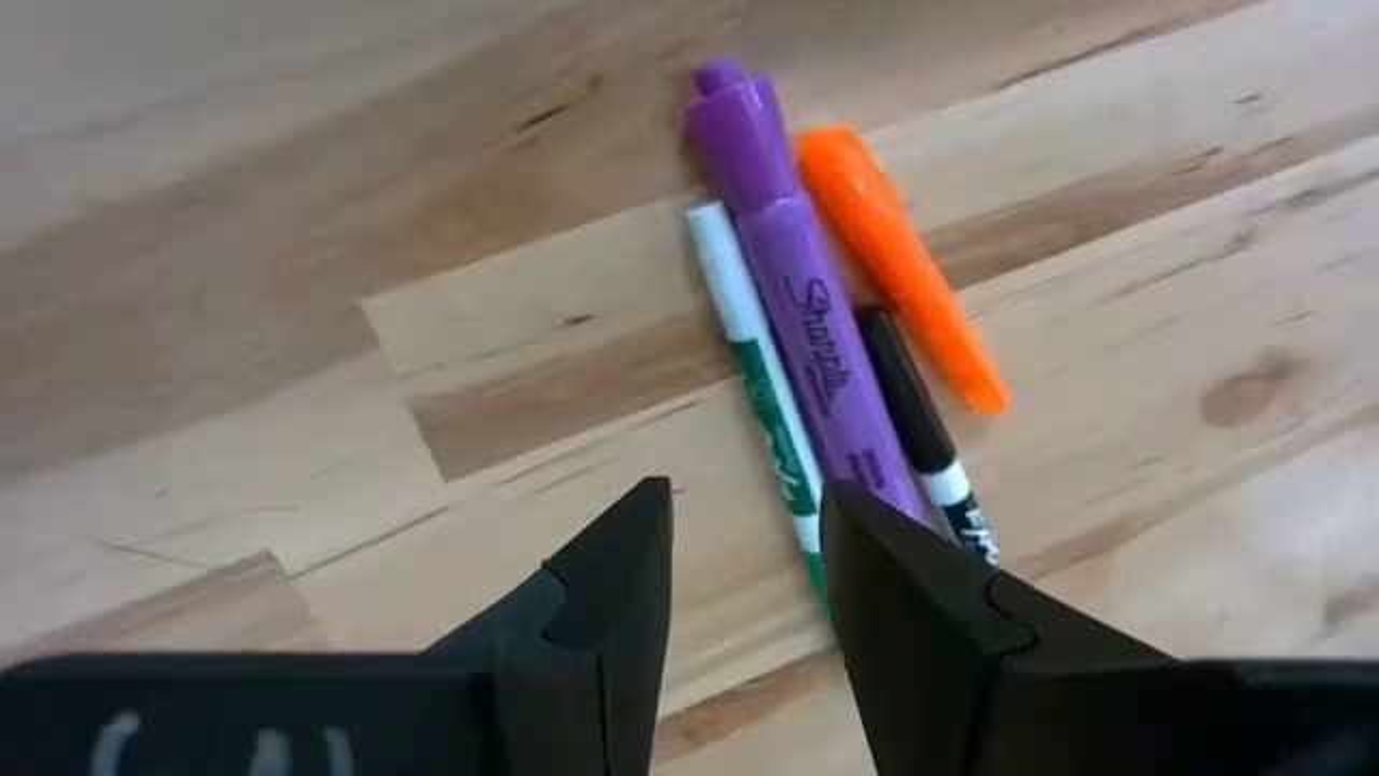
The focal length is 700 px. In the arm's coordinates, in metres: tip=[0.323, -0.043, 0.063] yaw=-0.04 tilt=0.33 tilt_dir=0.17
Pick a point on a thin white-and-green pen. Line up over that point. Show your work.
Thin white-and-green pen: at (759, 399)
Going straight down, the gripper lands at: (656, 408)
Gap right in the picture ≈ 0.023 m
Gap up in the picture ≈ 0.002 m
Picture right, in the arm's axes = (cos(yaw), sin(yaw)) = (cos(-0.04), sin(-0.04)) = (0.999, -0.040)
Picture up, in the arm's axes = (-sin(yaw), cos(yaw)) = (0.040, 0.999)
Move = gap right × picture right + gap up × picture up = 0.023 × (0.999, -0.040) + 0.002 × (0.040, 0.999) = (0.023, 0.001) m
Target = tip + move = (0.323, -0.043) + (0.023, 0.001) = (0.346, -0.042) m
Length of the move = √(0.023² + 0.001²) = 0.023 m
Already lined up (within 0.02 m)? 0.023 ≥ 0.02, so no
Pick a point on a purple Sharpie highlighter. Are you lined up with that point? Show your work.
Purple Sharpie highlighter: at (800, 324)
Going straight down, the gripper lands at: (656, 408)
Gap right in the picture ≈ 0.028 m
Gap up in the picture ≈ 0.021 m
Picture right, in the arm's axes = (cos(yaw), sin(yaw)) = (cos(-0.04), sin(-0.04)) = (0.999, -0.040)
Picture up, in the arm's axes = (-sin(yaw), cos(yaw)) = (0.040, 0.999)
Move = gap right × picture right + gap up × picture up = 0.028 × (0.999, -0.040) + 0.021 × (0.040, 0.999) = (0.029, 0.020) m
Target = tip + move = (0.323, -0.043) + (0.029, 0.020) = (0.352, -0.023) m
Length of the move = √(0.029² + 0.020²) = 0.035 m
Lined up (within 0.02 m)? 0.035 ≥ 0.02, so no
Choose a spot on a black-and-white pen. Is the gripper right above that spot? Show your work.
Black-and-white pen: at (925, 451)
Going straight down, the gripper lands at: (656, 408)
Gap right in the picture ≈ 0.067 m
Gap up in the picture ≈ -0.015 m
Picture right, in the arm's axes = (cos(yaw), sin(yaw)) = (cos(-0.04), sin(-0.04)) = (0.999, -0.040)
Picture up, in the arm's axes = (-sin(yaw), cos(yaw)) = (0.040, 0.999)
Move = gap right × picture right + gap up × picture up = 0.067 × (0.999, -0.040) + (-0.015) × (0.040, 0.999) = (0.066, -0.018) m
Target = tip + move = (0.323, -0.043) + (0.066, -0.018) = (0.389, -0.061) m
Length of the move = √(0.066² + (-0.018)²) = 0.068 m
Lined up (within 0.02 m)? 0.068 ≥ 0.02, so no
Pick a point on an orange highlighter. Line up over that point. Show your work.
Orange highlighter: at (897, 264)
Going straight down, the gripper lands at: (656, 408)
Gap right in the picture ≈ 0.055 m
Gap up in the picture ≈ 0.032 m
Picture right, in the arm's axes = (cos(yaw), sin(yaw)) = (cos(-0.04), sin(-0.04)) = (0.999, -0.040)
Picture up, in the arm's axes = (-sin(yaw), cos(yaw)) = (0.040, 0.999)
Move = gap right × picture right + gap up × picture up = 0.055 × (0.999, -0.040) + 0.032 × (0.040, 0.999) = (0.056, 0.030) m
Target = tip + move = (0.323, -0.043) + (0.056, 0.030) = (0.379, -0.013) m
Length of the move = √(0.056² + 0.030²) = 0.064 m
Already lined up (within 0.02 m)? 0.064 ≥ 0.02, so no
